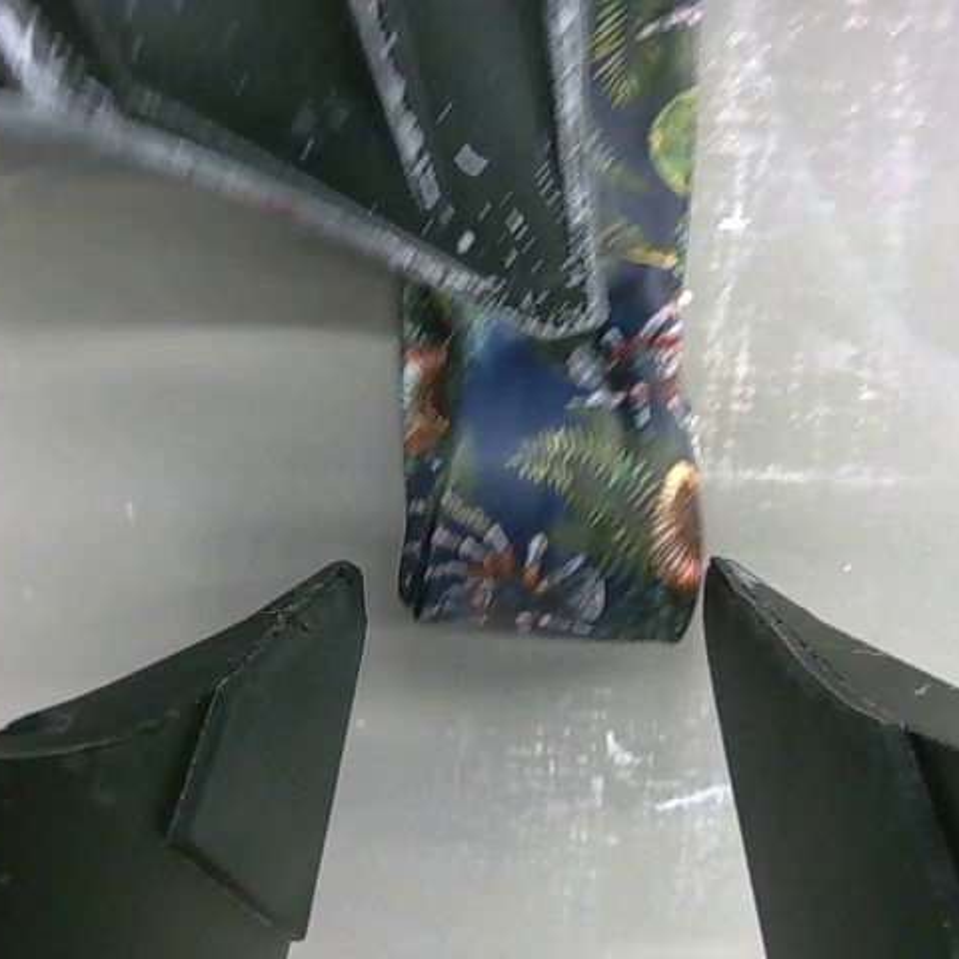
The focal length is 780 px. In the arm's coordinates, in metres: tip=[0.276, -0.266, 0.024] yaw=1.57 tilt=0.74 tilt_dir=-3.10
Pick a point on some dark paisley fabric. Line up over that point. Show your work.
Dark paisley fabric: at (548, 448)
Going straight down, the gripper lands at: (530, 581)
Error right in the image ≈ 0.004 m
Error up in the image ≈ 0.027 m
Image right, in the arm's axes = (cos(yaw), sin(yaw)) = (cos(1.57), sin(1.57)) = (0.001, 1.000)
Image up, in the arm's axes = (-sin(yaw), cos(yaw)) = (-1.000, 0.001)
Move = error right * image right + error up * image up = 0.004 * (0.001, 1.000) + 0.027 * (-1.000, 0.001) = (-0.027, 0.004) m
Goal = tip + move = (0.276, -0.266) + (-0.027, 0.004) = (0.249, -0.262) m
Distance to move = sqrt((-0.027)^2 + 0.004^2) = 0.027 m
Already lined up (within 0.02 m)? 0.027 >= 0.02, so no
